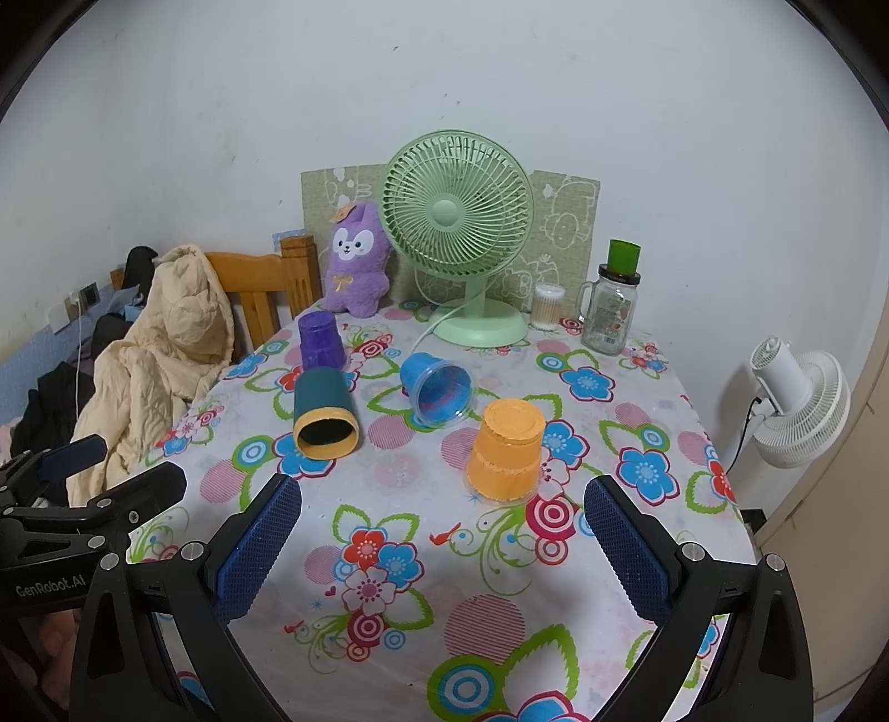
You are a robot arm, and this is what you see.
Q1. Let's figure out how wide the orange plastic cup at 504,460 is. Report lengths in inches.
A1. 2.3 inches.

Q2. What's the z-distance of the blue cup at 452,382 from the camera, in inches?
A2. 16.3 inches.

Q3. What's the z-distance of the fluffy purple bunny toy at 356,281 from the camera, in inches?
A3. 23.5 inches.

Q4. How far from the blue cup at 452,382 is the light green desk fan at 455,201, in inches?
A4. 8.9 inches.

